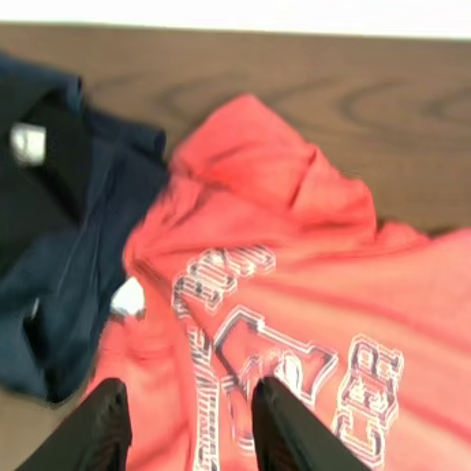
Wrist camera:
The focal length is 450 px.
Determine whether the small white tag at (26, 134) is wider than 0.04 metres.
No
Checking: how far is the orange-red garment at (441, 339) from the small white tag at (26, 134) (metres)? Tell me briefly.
Somewhere around 0.422 metres.
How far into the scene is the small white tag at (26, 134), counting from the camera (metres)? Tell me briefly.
Depth: 0.346 metres.
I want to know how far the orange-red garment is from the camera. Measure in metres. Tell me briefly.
It's about 0.430 metres away.
